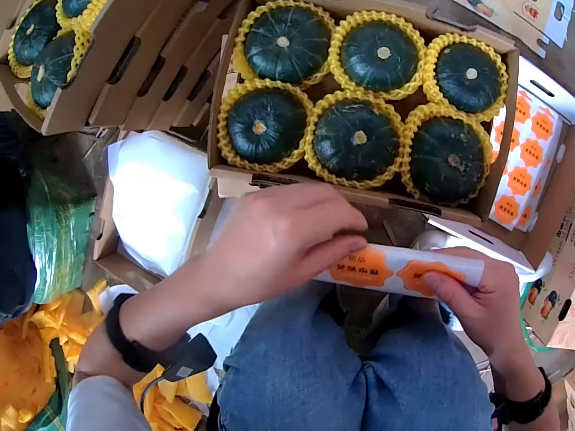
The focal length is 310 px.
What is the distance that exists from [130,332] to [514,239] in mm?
686

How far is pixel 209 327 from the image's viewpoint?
26.87 inches

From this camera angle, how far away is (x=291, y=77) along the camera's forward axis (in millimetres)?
311

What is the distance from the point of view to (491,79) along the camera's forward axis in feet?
0.828

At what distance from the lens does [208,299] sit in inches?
8.56

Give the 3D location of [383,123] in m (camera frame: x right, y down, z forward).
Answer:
(0.094, -0.095, 0.293)

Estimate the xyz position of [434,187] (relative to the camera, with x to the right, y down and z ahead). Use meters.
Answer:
(0.153, -0.032, 0.297)

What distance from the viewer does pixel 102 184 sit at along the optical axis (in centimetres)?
69.3

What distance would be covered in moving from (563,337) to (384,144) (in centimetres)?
53.8

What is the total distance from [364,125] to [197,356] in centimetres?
28.6

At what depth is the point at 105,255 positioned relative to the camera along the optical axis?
688mm

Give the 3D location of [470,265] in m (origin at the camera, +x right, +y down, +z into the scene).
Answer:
(0.140, 0.037, 0.206)

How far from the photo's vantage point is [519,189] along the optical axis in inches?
19.07

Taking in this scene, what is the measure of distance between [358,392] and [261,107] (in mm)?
280

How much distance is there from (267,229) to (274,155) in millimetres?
139

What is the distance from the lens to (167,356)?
272 mm

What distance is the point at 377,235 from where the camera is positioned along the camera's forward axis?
58.7 centimetres
